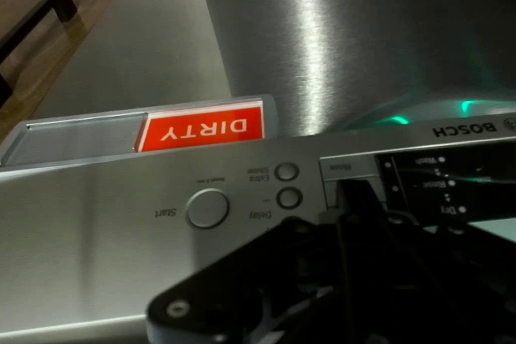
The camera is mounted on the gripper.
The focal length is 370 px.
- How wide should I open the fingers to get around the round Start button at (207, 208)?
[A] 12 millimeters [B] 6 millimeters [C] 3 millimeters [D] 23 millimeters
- D
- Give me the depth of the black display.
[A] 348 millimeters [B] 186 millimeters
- B
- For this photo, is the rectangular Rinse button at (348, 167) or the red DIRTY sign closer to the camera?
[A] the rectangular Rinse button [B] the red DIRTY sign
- A
